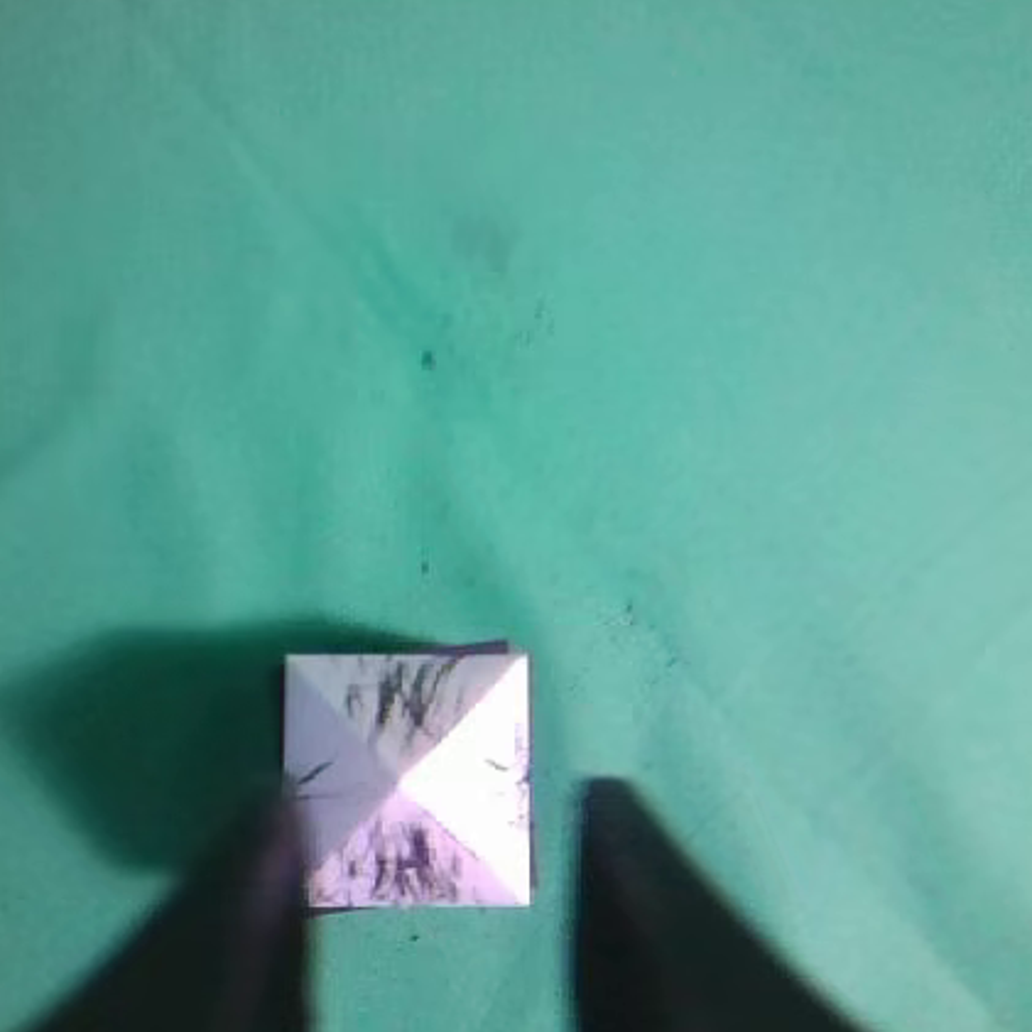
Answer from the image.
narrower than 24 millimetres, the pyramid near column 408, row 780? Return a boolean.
False
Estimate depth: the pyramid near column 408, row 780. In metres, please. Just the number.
0.292
